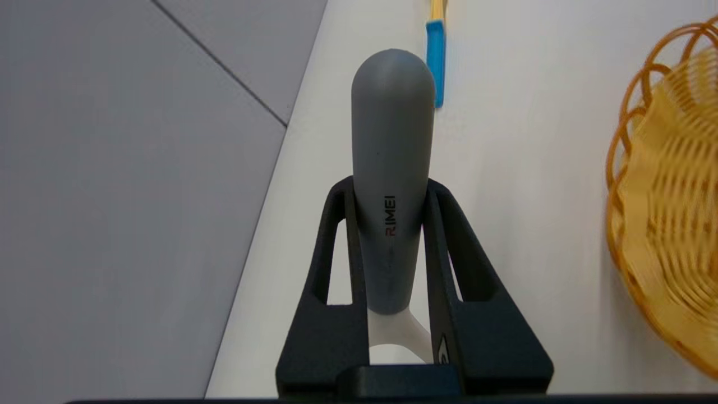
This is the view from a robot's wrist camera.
Q1. Which is farther out, pixel (37, 353) or pixel (538, 189)? Answer in a sentence.
A1. Of pixel (37, 353) and pixel (538, 189), the more distant from the viewpoint is pixel (538, 189).

Q2. Where along the depth axis is pixel (162, 189), counting from the camera? Answer in a sentence.
A2. Pixel (162, 189) sits 0.248 meters from the camera.

Q3. Pixel (663, 97) or pixel (499, 167), which one's closer? Answer in a sentence.
A3. Of pixel (499, 167) and pixel (663, 97), nearest the camera position is pixel (663, 97).

Q4. Looking at this photo, would you say pixel (544, 214) is nearer to the camera than pixel (19, 269)? Reply YES or NO.
A4. NO.

Q5. How distant is pixel (162, 189) from pixel (19, 269)? Answer in a sentence.
A5. From pixel (19, 269) to pixel (162, 189) it is 0.087 meters.

